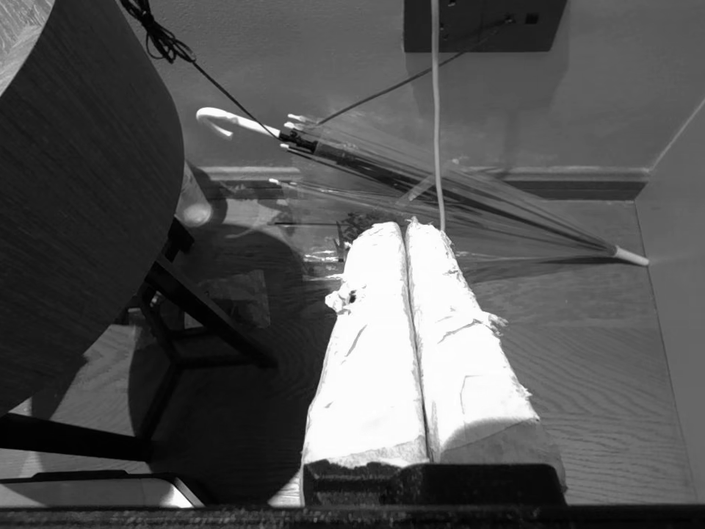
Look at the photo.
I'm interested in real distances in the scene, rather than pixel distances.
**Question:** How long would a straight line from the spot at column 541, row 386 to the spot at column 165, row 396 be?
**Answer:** around 567 millimeters

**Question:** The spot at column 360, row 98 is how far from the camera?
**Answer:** around 652 millimeters

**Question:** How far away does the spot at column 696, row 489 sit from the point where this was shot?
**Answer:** around 615 millimeters

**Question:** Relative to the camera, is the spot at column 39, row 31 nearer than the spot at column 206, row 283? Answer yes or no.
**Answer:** yes

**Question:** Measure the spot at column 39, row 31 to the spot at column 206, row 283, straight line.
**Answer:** around 597 millimeters

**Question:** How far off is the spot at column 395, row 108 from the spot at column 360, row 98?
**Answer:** around 52 millimeters

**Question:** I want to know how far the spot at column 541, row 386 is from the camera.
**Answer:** around 699 millimeters

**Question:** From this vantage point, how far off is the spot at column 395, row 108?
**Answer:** around 663 millimeters

